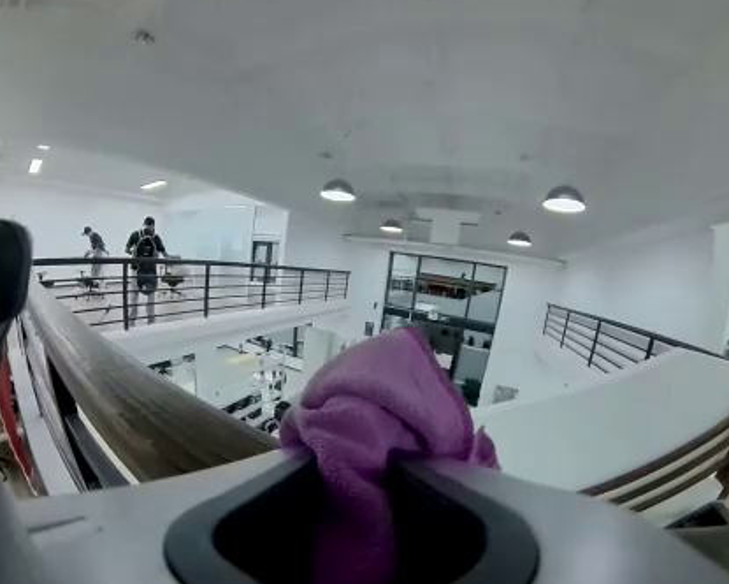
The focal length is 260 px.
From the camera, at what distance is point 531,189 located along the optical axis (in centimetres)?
468.8

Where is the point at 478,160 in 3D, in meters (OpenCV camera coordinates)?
(2.050, -2.393, 4.391)

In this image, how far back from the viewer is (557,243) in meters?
5.759

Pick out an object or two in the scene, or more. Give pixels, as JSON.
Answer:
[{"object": "cloth", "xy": [376, 403]}, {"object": "handrail", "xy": [122, 396]}]

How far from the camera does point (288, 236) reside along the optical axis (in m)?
5.697

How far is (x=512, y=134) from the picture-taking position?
342.4 cm

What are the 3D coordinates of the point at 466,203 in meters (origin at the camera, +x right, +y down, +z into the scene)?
(2.455, -2.175, 6.107)

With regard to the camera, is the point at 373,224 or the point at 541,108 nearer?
the point at 541,108

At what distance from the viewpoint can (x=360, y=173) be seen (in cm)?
577.9

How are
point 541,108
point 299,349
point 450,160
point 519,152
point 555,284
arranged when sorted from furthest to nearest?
1. point 299,349
2. point 555,284
3. point 450,160
4. point 519,152
5. point 541,108

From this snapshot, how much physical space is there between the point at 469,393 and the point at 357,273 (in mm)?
5133

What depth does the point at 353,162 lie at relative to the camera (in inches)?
209.63

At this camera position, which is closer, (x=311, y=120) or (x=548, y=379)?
(x=311, y=120)

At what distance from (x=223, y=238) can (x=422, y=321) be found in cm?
608.9

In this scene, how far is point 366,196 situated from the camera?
713.2 centimetres

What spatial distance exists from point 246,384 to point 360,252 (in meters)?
5.219

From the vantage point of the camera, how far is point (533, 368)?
6.361 metres

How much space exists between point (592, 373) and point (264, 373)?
6.320m
